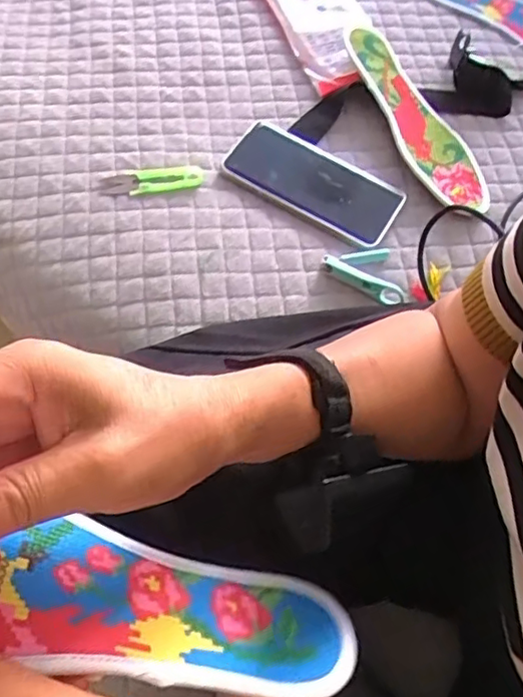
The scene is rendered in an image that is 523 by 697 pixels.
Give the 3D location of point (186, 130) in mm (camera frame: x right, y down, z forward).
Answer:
(-73, -213, 592)

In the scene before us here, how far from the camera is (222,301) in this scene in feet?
1.674

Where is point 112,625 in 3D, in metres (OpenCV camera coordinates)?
(-0.060, 0.111, 0.245)

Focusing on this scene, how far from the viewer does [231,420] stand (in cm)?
24.3

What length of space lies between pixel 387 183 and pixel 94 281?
0.290 m

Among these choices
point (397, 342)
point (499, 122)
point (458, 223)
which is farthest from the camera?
point (499, 122)

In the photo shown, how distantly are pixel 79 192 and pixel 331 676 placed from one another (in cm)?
44.3

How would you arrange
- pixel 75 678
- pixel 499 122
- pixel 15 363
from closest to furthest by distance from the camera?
pixel 15 363
pixel 75 678
pixel 499 122

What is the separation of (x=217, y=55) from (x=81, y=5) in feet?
0.572

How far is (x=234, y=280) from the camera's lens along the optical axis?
0.521 m

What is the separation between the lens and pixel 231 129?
60.1 centimetres

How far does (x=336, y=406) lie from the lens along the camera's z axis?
0.297 m

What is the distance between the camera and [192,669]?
9.72 inches

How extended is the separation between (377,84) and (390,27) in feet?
0.421

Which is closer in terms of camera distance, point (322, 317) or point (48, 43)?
point (322, 317)

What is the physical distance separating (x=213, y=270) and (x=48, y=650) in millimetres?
349

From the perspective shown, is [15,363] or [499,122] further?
[499,122]

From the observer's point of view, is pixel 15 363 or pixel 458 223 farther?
pixel 458 223

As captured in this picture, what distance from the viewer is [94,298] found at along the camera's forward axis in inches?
20.04

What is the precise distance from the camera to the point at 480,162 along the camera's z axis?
0.612 m

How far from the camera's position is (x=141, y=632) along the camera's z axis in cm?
24.9

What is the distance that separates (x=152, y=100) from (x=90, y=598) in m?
0.503

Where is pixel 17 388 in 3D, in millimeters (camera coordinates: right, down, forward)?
(-80, 13, 198)
